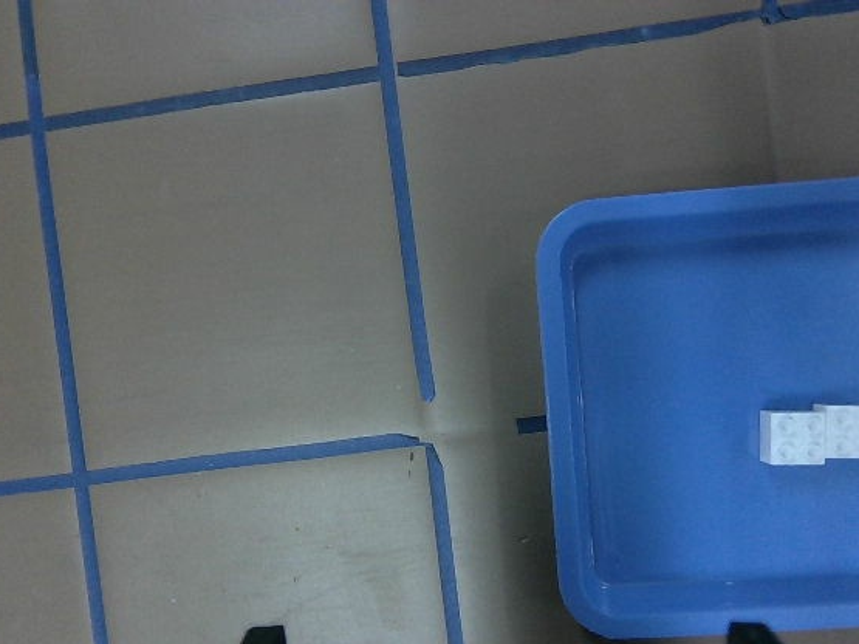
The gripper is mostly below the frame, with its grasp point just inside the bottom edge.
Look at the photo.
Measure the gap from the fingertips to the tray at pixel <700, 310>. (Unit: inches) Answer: 13.6
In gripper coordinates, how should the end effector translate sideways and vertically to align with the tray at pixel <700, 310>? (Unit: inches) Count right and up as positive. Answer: (5.7, 2.6)
